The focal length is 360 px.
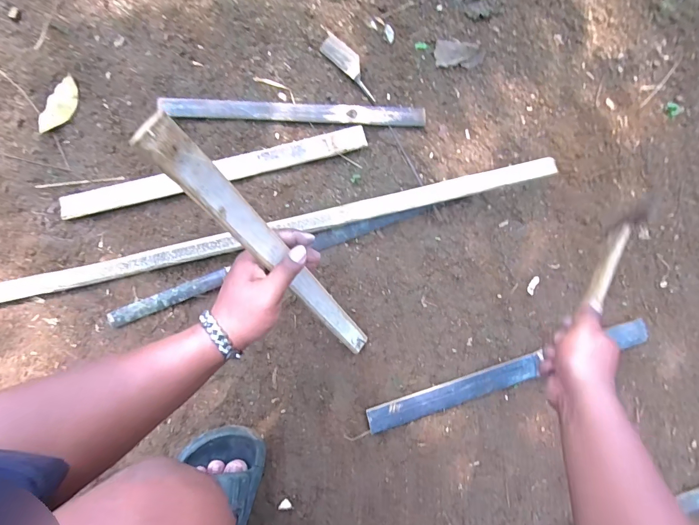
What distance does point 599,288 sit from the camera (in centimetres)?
45.6

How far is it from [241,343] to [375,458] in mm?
315

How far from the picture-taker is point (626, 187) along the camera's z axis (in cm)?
62.3

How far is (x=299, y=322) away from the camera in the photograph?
56.0 cm

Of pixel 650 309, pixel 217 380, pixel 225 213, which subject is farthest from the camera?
pixel 650 309

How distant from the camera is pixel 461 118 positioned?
0.618m

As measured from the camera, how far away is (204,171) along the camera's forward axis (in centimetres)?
29.4

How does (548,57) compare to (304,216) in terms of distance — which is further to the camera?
(548,57)

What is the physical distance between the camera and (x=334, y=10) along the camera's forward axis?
2.040 ft

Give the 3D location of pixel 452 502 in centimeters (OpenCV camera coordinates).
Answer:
(15.3, 35.5, 54.0)

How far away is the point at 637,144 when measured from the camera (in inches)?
25.50

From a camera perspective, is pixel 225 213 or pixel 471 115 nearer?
pixel 225 213

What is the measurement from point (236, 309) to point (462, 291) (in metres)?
0.365

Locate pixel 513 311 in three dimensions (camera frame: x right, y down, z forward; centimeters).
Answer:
(26.1, 7.9, 58.0)

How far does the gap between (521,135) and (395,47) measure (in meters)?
0.263

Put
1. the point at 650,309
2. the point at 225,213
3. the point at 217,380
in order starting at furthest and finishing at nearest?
the point at 650,309 → the point at 217,380 → the point at 225,213

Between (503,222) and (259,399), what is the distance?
0.474m

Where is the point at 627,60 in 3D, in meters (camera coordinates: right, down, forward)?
(0.512, -0.372, 0.673)

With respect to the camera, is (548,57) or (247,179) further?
(548,57)

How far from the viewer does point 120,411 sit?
0.931ft

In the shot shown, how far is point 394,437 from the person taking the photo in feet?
1.776

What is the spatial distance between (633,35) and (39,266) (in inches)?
42.95

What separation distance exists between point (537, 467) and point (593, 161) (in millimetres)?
510
